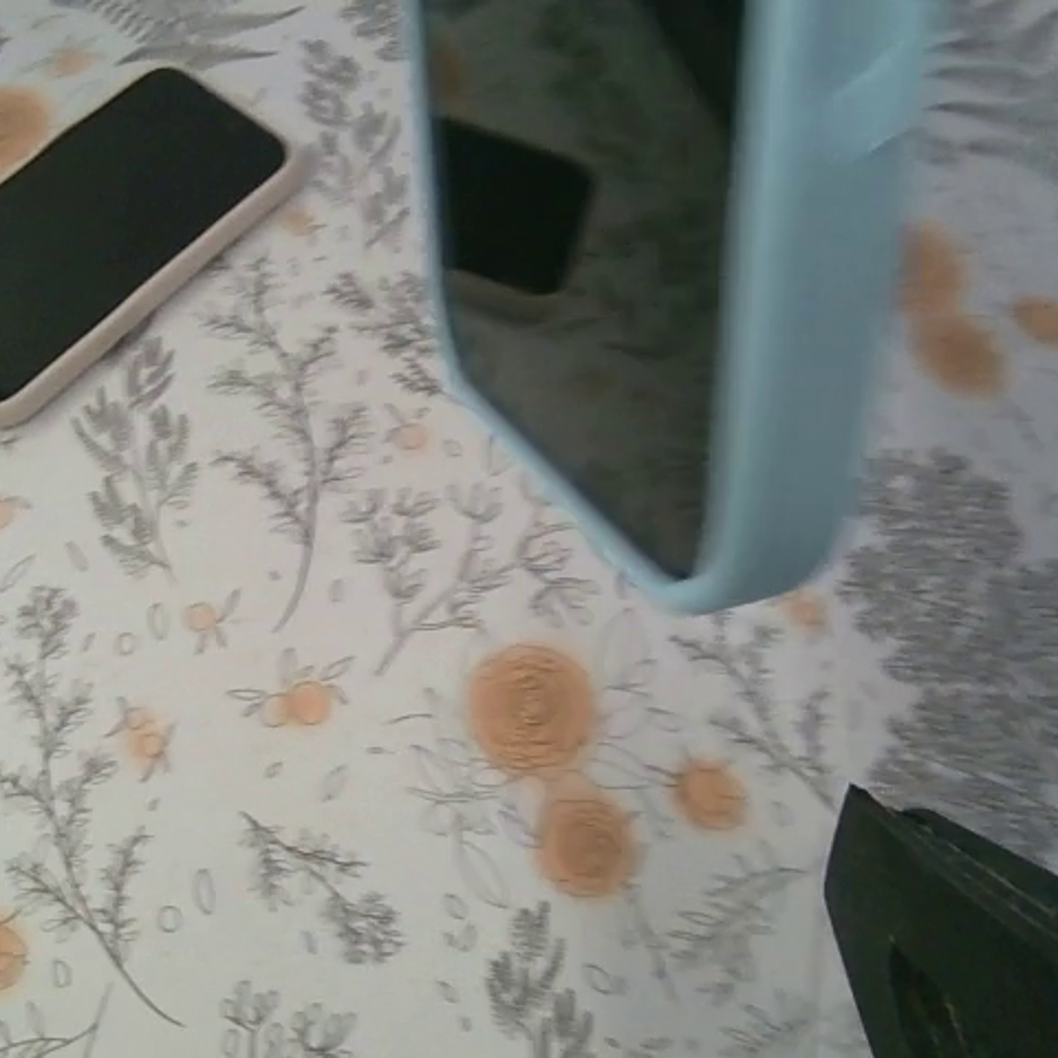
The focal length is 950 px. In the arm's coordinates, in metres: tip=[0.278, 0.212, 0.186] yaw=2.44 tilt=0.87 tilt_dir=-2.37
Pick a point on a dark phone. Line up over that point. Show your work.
Dark phone: at (45, 254)
Where the gripper would land: (355, 929)
Gap right in the picture ≈ -0.111 m
Gap up in the picture ≈ 0.210 m
Picture right, in the arm's axes = (cos(yaw), sin(yaw)) = (cos(2.44), sin(2.44)) = (-0.764, 0.645)
Picture up, in the arm's axes = (-sin(yaw), cos(yaw)) = (-0.645, -0.764)
Move = gap right · picture right + gap up · picture up = -0.111 · (-0.764, 0.645) + 0.210 · (-0.645, -0.764) = (-0.051, -0.232) m
Goal = tip + move = (0.278, 0.212) + (-0.051, -0.232) = (0.227, -0.020) m
Length of the move = √((-0.051)² + (-0.232)²) = 0.238 m
Lined up before moving (within 0.02 m)? 0.238 ≥ 0.02, so no
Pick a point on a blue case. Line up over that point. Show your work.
Blue case: at (829, 49)
Where the gripper would land: (355, 929)
Gap right in the picture ≈ 0.020 m
Gap up in the picture ≈ 0.042 m
Picture right, in the arm's axes = (cos(yaw), sin(yaw)) = (cos(2.44), sin(2.44)) = (-0.764, 0.645)
Picture up, in the arm's axes = (-sin(yaw), cos(yaw)) = (-0.645, -0.764)
Move = gap right · picture right + gap up · picture up = 0.020 · (-0.764, 0.645) + 0.042 · (-0.645, -0.764) = (-0.042, -0.019) m
Goal = tip + move = (0.278, 0.212) + (-0.042, -0.019) = (0.236, 0.193) m
Length of the move = √((-0.042)² + (-0.019)²) = 0.046 m
Lined up before moving (within 0.02 m)? 0.046 ≥ 0.02, so no
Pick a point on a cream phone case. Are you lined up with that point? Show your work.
Cream phone case: at (5, 413)
Where the gripper would land: (355, 929)
Gap right in the picture ≈ -0.116 m
Gap up in the picture ≈ 0.153 m
Picture right, in the arm's axes = (cos(yaw), sin(yaw)) = (cos(2.44), sin(2.44)) = (-0.764, 0.645)
Picture up, in the arm's axes = (-sin(yaw), cos(yaw)) = (-0.645, -0.764)
Move = gap right · picture right + gap up · picture up = -0.116 · (-0.764, 0.645) + 0.153 · (-0.645, -0.764) = (-0.010, -0.192) m
Goal = tip + move = (0.278, 0.212) + (-0.010, -0.192) = (0.268, 0.020) m
Length of the move = √((-0.010)² + (-0.192)²) = 0.192 m
Lined up (within 0.02 m)? 0.192 ≥ 0.02, so no
